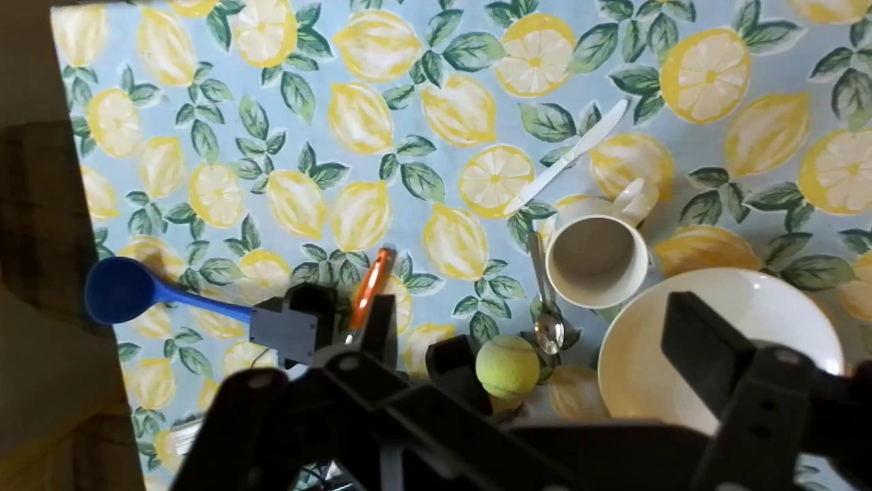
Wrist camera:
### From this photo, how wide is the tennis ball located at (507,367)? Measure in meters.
0.065

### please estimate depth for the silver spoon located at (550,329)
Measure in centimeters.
52.3

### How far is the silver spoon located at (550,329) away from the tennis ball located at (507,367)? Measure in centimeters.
6.4

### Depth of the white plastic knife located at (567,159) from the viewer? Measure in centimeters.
49.2

